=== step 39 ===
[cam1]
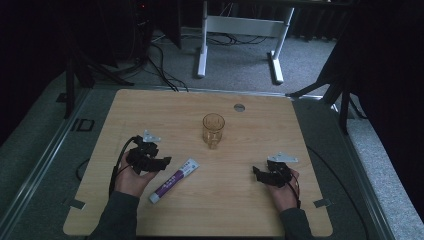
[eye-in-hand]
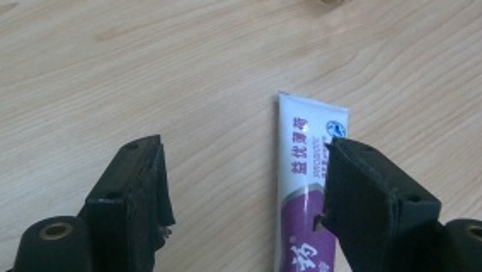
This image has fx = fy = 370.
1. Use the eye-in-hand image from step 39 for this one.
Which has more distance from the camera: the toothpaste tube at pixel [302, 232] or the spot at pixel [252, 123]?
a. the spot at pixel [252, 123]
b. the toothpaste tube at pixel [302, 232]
a. the spot at pixel [252, 123]
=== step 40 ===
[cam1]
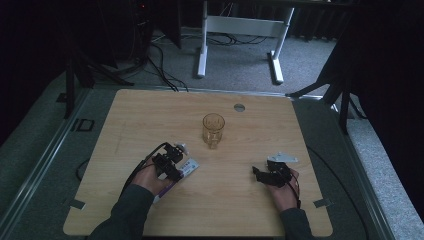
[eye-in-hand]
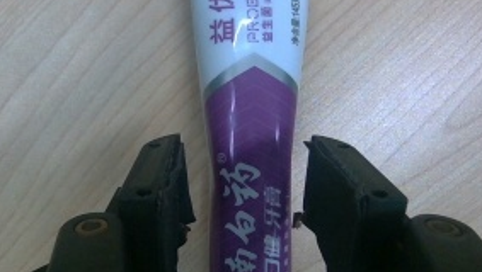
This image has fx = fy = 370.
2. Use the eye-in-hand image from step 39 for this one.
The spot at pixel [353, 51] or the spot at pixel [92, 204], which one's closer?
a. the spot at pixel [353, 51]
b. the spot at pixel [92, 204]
b. the spot at pixel [92, 204]
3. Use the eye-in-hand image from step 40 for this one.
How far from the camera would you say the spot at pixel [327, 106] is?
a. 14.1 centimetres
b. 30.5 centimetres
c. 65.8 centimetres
a. 14.1 centimetres
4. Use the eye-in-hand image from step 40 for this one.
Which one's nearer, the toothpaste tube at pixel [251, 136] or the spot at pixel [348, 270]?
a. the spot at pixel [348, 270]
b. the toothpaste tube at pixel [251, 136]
a. the spot at pixel [348, 270]
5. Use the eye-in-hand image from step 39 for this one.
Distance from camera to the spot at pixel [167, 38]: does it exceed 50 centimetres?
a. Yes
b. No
b. No
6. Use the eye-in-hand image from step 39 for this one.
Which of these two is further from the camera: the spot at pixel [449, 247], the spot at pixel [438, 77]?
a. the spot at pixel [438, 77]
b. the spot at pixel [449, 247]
a. the spot at pixel [438, 77]
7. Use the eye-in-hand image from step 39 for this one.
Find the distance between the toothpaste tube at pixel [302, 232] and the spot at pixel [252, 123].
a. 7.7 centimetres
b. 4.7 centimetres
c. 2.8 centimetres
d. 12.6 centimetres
a. 7.7 centimetres
